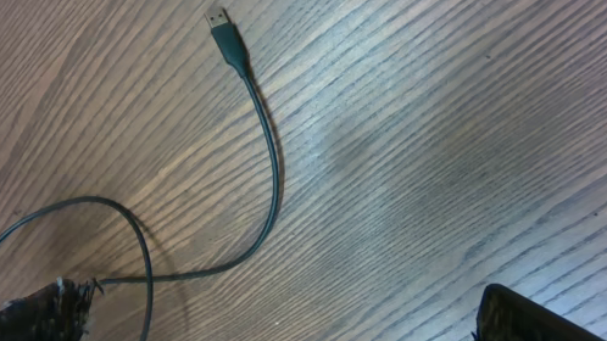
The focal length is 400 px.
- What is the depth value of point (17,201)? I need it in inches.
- around 13.1 inches
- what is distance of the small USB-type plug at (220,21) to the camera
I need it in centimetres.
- around 26.0 centimetres
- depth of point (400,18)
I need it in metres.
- around 0.233 metres
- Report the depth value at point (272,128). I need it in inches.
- around 10.4 inches
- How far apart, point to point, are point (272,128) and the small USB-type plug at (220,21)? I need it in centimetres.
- around 8.0 centimetres
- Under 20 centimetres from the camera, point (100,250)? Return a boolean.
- false
